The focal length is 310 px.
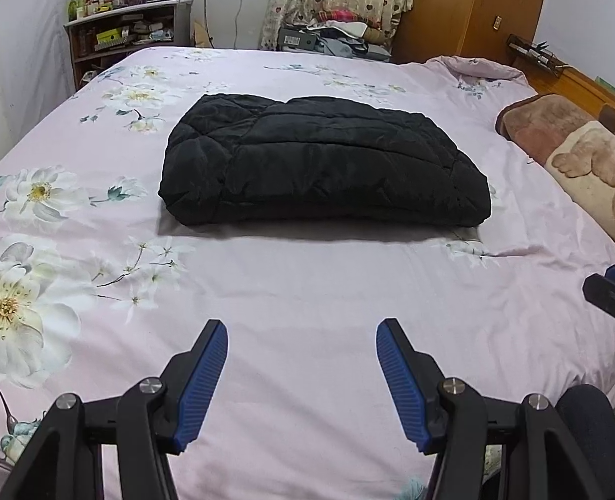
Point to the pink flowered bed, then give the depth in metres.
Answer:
[305, 291], 0.327 metres

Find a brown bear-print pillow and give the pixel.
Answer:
(604, 166)

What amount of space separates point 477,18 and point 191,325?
67.46 inches

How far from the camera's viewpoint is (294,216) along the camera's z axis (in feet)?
1.22

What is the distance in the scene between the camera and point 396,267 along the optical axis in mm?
371

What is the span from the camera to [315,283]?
336 mm

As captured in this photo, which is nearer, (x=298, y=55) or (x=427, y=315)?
(x=427, y=315)

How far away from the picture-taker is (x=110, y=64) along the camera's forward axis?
1.28 m

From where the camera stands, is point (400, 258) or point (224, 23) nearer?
point (400, 258)

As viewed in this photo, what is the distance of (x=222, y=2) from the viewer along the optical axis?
1425 millimetres

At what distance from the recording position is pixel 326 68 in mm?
961

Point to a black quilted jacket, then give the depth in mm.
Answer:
[320,161], 350 mm

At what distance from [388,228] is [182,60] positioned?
3.041ft

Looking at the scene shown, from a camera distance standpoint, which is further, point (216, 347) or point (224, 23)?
point (224, 23)

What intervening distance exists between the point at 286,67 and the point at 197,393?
104.5 cm

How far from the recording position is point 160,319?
0.27 meters

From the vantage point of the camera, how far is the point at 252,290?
0.32m

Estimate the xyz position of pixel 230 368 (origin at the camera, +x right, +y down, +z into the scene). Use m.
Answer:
(-0.068, 0.106, 0.255)

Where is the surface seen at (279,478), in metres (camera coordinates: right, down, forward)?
(-0.021, 0.184, 0.198)

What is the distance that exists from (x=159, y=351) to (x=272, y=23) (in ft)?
6.31
